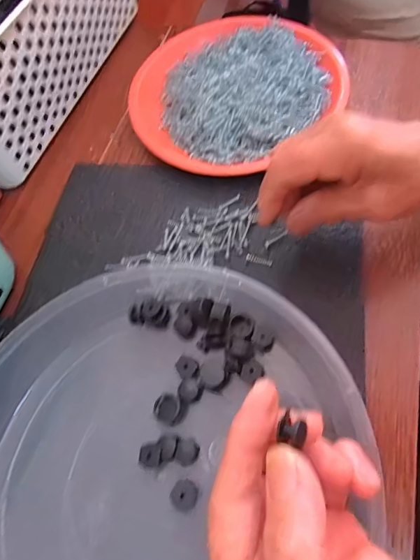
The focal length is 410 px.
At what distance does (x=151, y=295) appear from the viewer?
0.982 ft

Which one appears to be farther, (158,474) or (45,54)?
(45,54)

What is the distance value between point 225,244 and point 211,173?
0.197ft

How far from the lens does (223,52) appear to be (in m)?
0.367

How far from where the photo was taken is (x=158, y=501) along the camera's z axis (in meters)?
0.255

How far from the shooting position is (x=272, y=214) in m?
0.248

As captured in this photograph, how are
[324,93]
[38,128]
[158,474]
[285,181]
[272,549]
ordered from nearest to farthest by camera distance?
[272,549], [285,181], [158,474], [324,93], [38,128]

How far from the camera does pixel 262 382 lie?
0.568 ft

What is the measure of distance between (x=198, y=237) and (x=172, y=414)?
124 millimetres

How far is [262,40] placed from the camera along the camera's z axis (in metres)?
0.358

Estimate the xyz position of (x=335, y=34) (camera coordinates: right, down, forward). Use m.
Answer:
(0.212, -0.417, 0.622)

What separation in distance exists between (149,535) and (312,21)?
69.4cm

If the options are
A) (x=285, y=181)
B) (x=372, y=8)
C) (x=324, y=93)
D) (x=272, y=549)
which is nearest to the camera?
(x=272, y=549)

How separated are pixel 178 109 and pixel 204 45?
8.7cm

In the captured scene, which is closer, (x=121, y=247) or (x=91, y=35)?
(x=121, y=247)

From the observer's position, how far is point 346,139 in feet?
0.653

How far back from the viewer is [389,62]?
0.340 meters

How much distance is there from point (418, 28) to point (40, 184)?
0.626m

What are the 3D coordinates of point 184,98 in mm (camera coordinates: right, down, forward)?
(-23, -167, 357)

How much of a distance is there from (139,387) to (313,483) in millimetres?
152

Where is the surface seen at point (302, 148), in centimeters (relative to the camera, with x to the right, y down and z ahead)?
(5.1, -7.3, 21.3)

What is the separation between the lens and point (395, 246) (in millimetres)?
293
